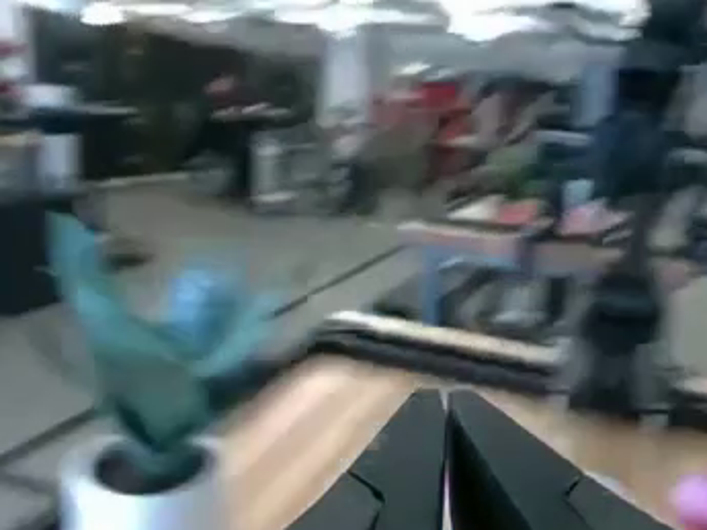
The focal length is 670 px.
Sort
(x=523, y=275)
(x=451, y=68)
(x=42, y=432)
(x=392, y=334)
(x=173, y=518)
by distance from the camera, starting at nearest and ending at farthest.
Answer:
(x=173, y=518), (x=392, y=334), (x=523, y=275), (x=42, y=432), (x=451, y=68)

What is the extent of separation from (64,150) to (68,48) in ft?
2.020

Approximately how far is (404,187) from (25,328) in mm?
2518

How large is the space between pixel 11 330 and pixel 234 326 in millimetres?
3456

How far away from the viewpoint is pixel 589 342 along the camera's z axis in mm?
747

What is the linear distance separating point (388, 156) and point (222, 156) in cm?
117.4

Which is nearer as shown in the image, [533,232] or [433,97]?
[533,232]

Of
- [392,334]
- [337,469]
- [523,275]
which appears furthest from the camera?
[523,275]

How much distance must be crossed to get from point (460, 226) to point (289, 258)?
2133 mm

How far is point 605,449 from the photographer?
641 mm

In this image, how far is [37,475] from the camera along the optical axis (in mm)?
2252

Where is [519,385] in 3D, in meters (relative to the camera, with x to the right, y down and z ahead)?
(0.199, 0.145, 0.776)

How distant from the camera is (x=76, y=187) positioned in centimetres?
436.6

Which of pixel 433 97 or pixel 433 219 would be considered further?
pixel 433 97

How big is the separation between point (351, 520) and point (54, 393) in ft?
10.004

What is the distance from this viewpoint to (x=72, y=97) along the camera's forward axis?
4.272m

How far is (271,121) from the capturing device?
482.6 cm

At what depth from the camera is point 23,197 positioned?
365.4cm

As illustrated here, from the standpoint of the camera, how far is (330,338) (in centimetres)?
86.7

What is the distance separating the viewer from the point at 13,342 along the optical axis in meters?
3.283

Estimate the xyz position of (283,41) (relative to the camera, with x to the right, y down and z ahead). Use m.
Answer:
(-0.467, -1.523, 4.689)

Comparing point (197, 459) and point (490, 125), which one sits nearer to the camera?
point (197, 459)

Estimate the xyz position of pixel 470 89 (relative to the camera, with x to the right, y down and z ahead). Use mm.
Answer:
(772, -1149, 4387)
